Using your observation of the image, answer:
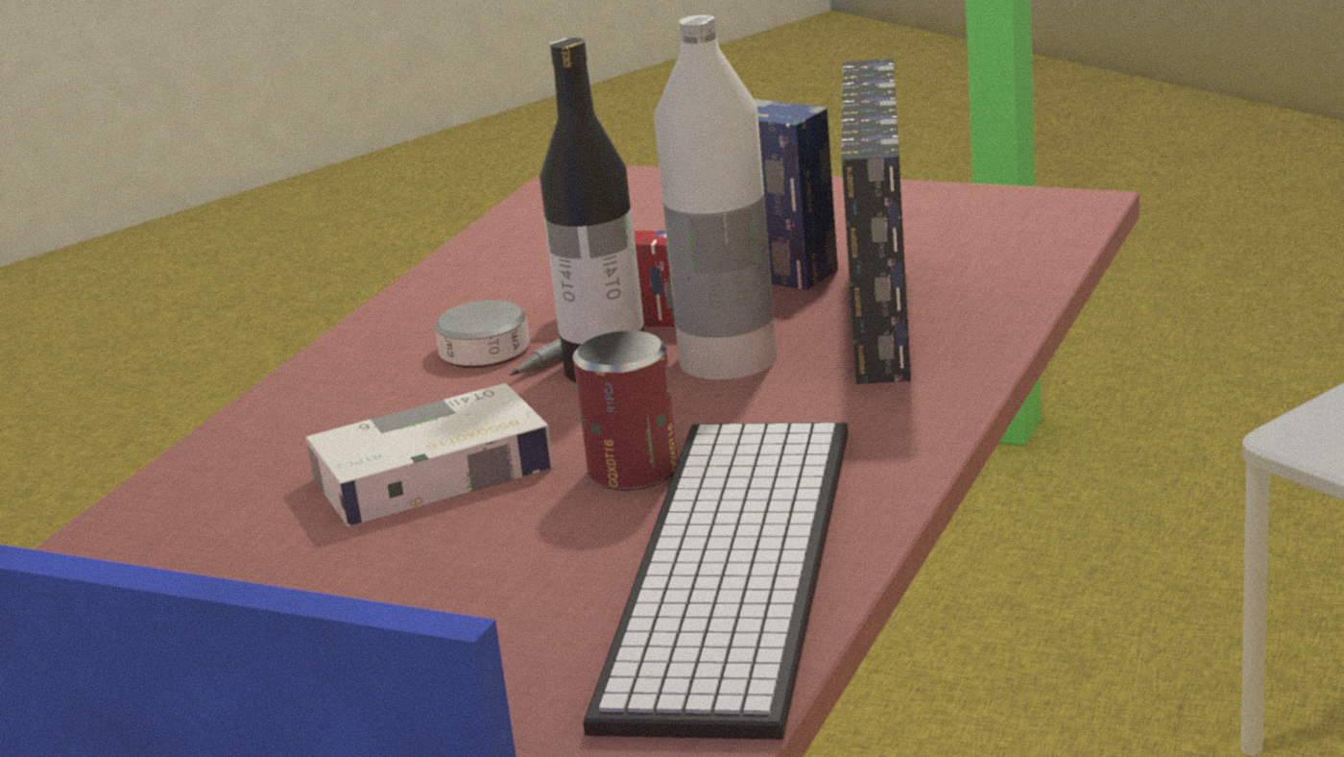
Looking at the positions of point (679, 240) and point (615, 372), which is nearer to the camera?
point (615, 372)

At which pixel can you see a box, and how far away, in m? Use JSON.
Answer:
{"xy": [875, 222], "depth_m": 1.760}

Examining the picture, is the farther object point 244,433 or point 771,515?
point 244,433

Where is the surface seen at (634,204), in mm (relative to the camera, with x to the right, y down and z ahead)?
(-41, -189, 2298)

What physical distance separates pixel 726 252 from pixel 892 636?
1477 mm

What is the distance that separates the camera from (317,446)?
1.720 metres

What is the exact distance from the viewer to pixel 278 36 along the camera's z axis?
5.342 m

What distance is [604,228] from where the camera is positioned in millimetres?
1815

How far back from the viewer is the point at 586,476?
1.712 meters

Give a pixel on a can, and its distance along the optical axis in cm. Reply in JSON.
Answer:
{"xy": [626, 409], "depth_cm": 164.9}

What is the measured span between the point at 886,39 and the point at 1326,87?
141.7cm

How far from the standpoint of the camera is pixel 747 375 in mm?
1861

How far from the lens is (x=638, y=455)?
166.6 centimetres

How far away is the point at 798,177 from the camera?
6.497 feet

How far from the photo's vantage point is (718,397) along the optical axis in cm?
182.7

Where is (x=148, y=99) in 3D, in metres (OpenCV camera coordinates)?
(-1.279, -0.681, 5.172)

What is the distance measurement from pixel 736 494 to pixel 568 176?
1.121 feet

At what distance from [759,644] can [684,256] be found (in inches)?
19.20
